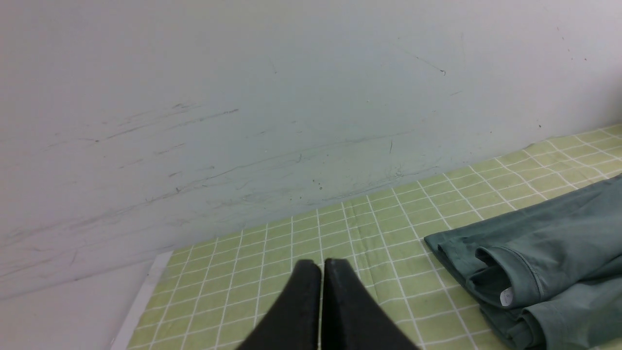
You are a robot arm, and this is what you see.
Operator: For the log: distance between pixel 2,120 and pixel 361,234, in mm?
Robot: 605 millimetres
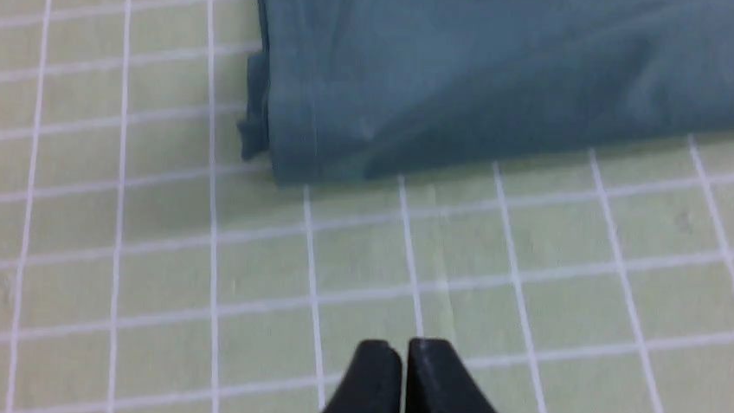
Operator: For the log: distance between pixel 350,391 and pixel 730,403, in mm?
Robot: 286 millimetres
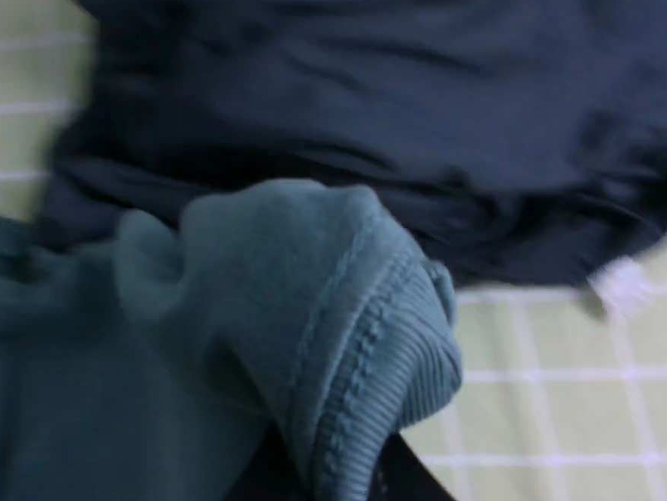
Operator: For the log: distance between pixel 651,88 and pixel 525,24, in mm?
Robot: 66 millimetres
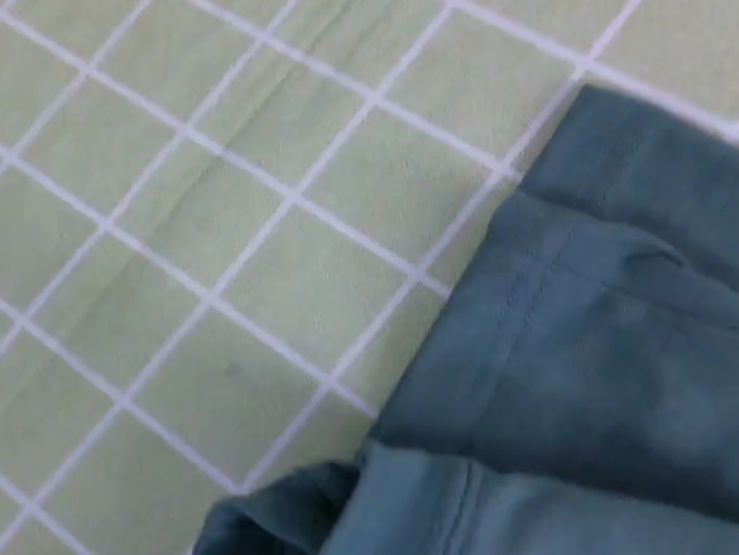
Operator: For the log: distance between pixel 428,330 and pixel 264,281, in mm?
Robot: 54 millimetres
